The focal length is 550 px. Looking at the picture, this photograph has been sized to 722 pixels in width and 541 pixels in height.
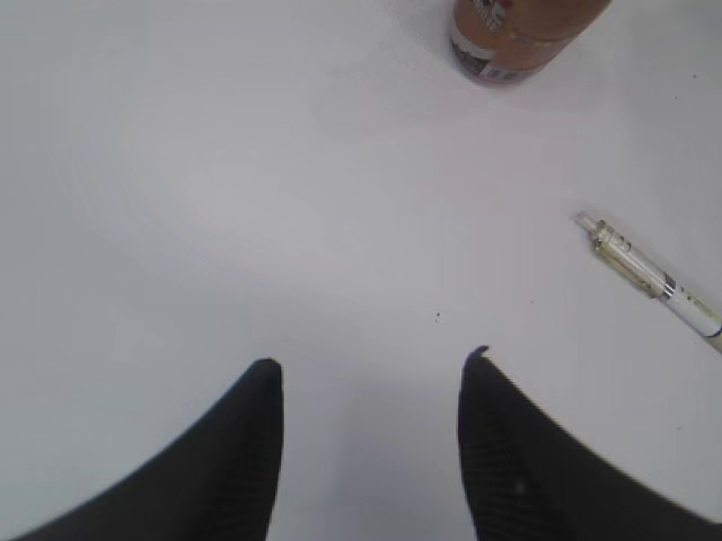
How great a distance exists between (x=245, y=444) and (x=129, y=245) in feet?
0.70

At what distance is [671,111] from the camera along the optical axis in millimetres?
304

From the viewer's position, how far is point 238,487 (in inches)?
3.28

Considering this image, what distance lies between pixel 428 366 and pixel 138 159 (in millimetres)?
179

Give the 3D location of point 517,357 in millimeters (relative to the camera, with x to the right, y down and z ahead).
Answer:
(81, 55, 289)

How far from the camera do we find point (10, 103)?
0.27 m

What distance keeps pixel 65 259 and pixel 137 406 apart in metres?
0.08

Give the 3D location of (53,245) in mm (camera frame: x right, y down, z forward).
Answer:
(-149, -3, 271)

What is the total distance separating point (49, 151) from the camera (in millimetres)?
273

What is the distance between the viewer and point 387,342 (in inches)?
11.14

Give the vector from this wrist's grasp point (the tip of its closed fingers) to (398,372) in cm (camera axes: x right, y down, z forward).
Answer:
(1.7, 3.0, 16.2)

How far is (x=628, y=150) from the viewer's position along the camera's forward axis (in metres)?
0.30

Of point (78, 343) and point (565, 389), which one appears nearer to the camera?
point (78, 343)

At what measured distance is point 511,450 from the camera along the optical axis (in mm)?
85

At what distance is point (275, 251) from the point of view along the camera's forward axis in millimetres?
280

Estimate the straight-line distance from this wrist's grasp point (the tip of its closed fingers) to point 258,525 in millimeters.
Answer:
34

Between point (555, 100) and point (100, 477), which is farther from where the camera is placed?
point (555, 100)

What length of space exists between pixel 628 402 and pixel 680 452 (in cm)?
3.8

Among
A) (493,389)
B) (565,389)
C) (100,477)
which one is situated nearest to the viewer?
(493,389)

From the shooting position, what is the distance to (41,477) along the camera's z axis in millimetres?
265

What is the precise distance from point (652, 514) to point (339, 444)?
22.6 centimetres

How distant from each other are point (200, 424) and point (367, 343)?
0.20 m

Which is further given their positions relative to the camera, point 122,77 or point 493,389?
point 122,77

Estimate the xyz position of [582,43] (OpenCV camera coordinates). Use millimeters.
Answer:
(119, -113, 302)

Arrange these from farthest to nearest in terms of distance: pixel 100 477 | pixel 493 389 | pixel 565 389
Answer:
1. pixel 565 389
2. pixel 100 477
3. pixel 493 389

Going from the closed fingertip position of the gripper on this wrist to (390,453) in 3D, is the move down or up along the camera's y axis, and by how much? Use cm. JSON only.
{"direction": "down", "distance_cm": 7.0}

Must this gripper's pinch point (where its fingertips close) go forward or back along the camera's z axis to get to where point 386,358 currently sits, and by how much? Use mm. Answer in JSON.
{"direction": "forward", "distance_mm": 162}
